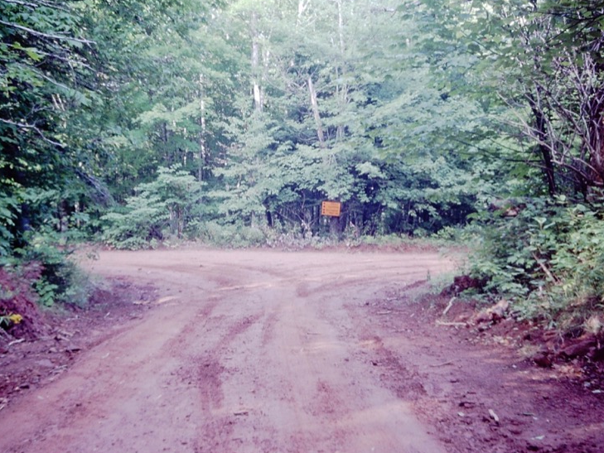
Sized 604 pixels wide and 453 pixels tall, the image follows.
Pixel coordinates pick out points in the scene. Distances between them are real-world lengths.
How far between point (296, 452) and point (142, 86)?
9.74 m

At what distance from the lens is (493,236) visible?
857cm

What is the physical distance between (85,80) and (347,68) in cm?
1632

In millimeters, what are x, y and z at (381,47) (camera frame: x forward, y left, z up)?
(20245, -3337, 7603)

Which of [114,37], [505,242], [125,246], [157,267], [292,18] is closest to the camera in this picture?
[505,242]

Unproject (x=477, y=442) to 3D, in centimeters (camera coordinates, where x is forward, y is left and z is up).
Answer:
(362, -135, -168)

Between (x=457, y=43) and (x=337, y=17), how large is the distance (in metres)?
17.2

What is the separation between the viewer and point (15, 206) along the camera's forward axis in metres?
7.27

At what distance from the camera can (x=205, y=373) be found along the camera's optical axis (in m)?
5.16

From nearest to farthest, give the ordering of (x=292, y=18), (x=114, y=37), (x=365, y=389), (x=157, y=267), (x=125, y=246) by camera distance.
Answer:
(x=365, y=389), (x=114, y=37), (x=157, y=267), (x=125, y=246), (x=292, y=18)

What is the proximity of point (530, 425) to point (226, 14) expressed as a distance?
25.6 metres

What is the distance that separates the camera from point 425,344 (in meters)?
6.60

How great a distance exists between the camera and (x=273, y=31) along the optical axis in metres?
24.4

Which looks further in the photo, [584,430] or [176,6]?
[176,6]

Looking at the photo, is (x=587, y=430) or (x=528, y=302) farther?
(x=528, y=302)

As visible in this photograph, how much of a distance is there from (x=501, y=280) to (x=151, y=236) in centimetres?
1889

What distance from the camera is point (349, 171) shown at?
23832 millimetres

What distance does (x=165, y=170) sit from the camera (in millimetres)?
22798

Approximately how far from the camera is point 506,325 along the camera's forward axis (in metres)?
6.95

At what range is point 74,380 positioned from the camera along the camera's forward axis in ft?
16.3

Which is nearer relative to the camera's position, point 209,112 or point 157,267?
point 157,267

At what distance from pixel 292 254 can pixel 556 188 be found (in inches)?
479

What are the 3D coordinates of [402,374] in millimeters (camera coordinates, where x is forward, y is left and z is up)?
(5222, -1118, -1673)
